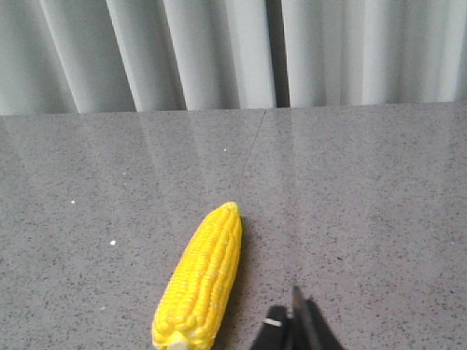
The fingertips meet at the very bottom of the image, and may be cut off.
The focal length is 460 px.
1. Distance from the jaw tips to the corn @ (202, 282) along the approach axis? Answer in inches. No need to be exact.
About 8 inches.
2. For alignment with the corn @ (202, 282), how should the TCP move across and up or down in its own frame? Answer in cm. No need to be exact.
Move 7 centimeters to the left and 10 centimeters down.
